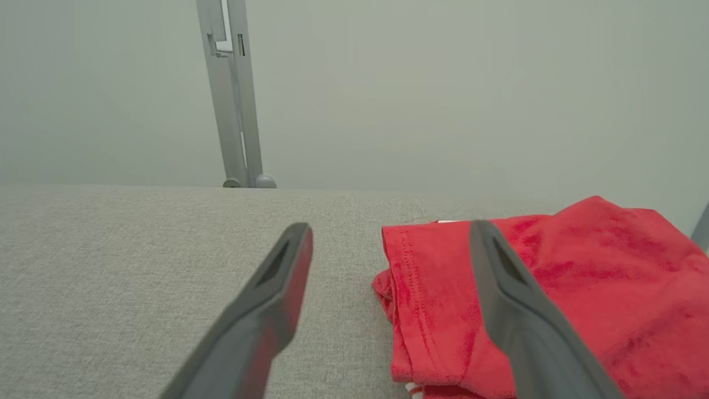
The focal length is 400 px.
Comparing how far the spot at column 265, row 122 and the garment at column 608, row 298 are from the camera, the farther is the spot at column 265, row 122.
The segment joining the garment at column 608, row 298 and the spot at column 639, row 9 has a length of 63.2 cm.
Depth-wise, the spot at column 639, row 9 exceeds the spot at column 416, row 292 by 36.2 cm.
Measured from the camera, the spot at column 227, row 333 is 7.6 cm away.
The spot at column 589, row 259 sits 23.3 cm from the camera.
